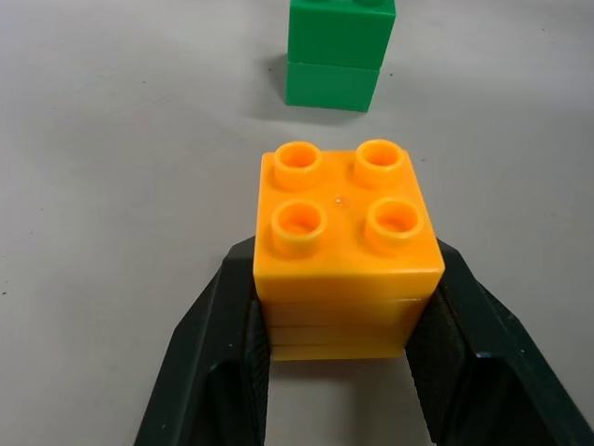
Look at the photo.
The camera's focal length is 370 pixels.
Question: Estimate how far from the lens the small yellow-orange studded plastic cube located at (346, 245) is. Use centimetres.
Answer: about 6.8 centimetres

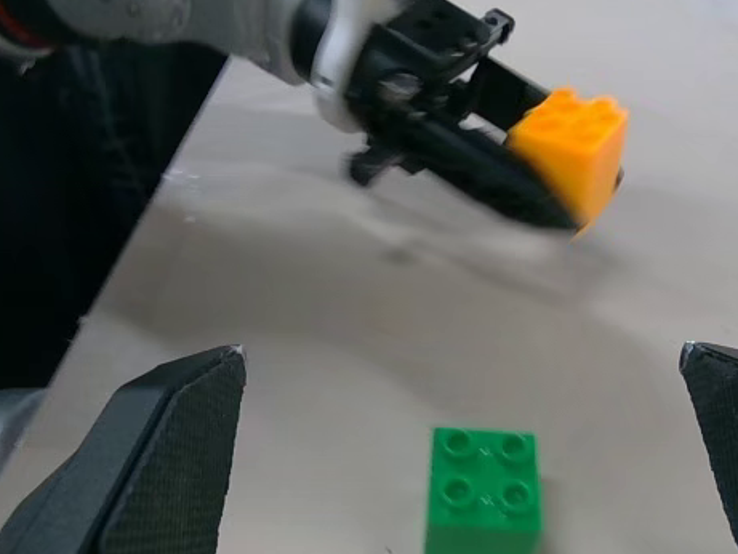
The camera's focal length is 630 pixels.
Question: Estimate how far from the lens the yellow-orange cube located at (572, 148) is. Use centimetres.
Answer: about 22.9 centimetres

